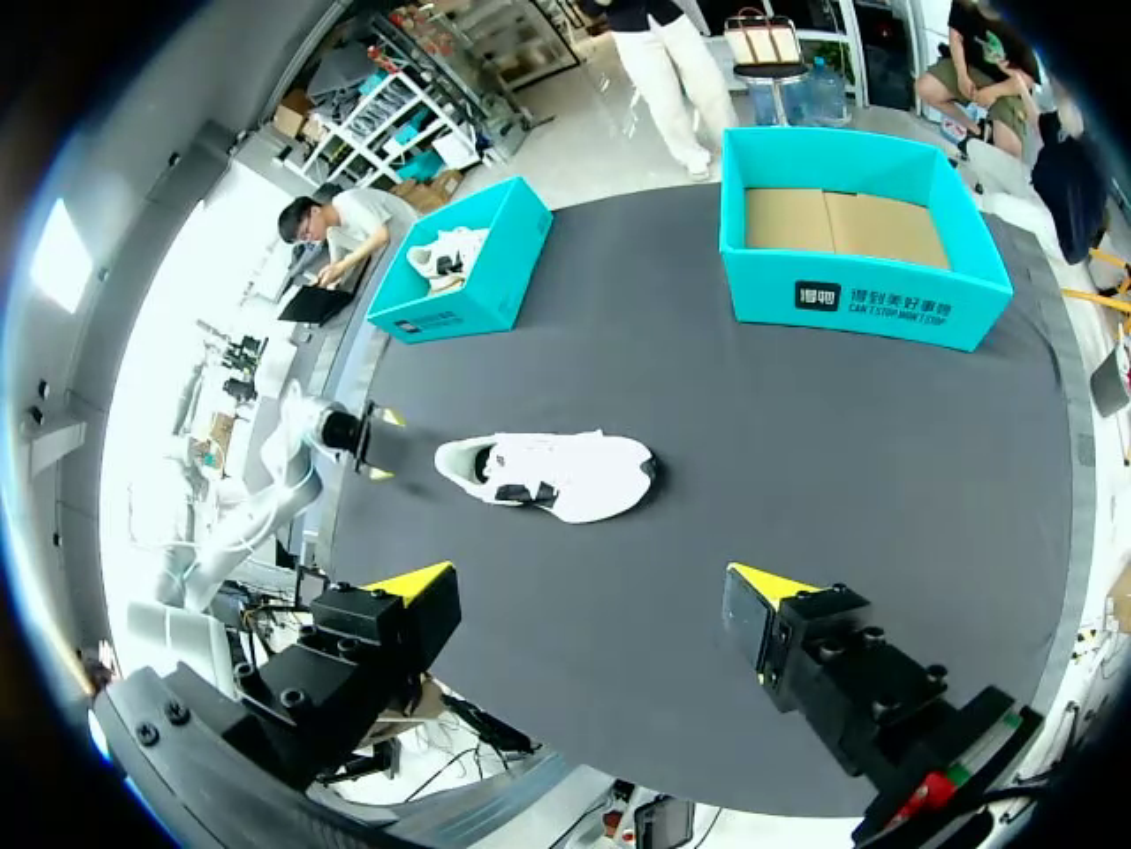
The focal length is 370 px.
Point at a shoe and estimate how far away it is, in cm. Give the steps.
Position in the image: (584, 478)
Endpoints: (545, 434), (547, 510)
Size in the image = √((547 − 545)² + (510 − 434)²) = 76 px
Real size ≈ 10.1 cm
Depth = focal length × real size ÷ size in the image = 370 × 10.1 ÷ 76 = 49.2 cm
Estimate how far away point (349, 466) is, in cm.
82.1
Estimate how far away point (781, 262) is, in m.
0.33
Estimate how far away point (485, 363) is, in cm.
66.5
